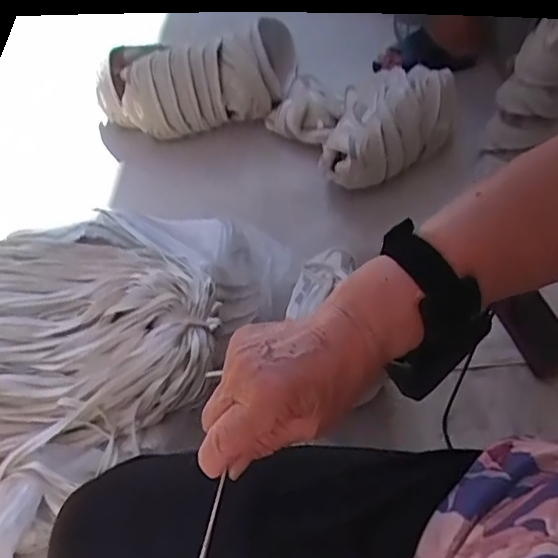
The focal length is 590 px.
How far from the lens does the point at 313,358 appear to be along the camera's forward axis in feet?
1.04

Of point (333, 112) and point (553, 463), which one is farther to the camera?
point (333, 112)

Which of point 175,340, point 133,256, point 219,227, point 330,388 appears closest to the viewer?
point 330,388

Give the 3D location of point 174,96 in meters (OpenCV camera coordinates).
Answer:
(-0.194, -0.339, 1.097)

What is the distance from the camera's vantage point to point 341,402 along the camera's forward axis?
12.93 inches

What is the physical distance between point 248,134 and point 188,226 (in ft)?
1.22

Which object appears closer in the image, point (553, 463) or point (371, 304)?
point (371, 304)

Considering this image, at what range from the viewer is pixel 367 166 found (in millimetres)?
1051

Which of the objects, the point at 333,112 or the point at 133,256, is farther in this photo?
the point at 333,112

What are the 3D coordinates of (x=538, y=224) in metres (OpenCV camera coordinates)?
(0.150, -0.032, 0.341)

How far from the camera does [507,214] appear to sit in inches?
13.23

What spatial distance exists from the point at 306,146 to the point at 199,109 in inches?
8.59

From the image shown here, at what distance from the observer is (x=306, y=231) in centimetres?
113.4

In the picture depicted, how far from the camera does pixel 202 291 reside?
2.215 feet

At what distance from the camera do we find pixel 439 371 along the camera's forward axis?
368 mm

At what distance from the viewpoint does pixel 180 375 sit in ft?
1.99

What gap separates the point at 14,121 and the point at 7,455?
882 mm

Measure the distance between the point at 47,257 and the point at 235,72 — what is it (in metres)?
0.58

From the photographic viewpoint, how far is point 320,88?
126.8 centimetres

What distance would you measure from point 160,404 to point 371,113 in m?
0.66

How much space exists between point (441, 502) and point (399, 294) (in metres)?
0.14

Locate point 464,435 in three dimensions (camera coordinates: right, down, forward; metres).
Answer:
(0.273, 0.231, 0.869)

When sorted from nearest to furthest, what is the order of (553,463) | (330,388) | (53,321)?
1. (330,388)
2. (553,463)
3. (53,321)
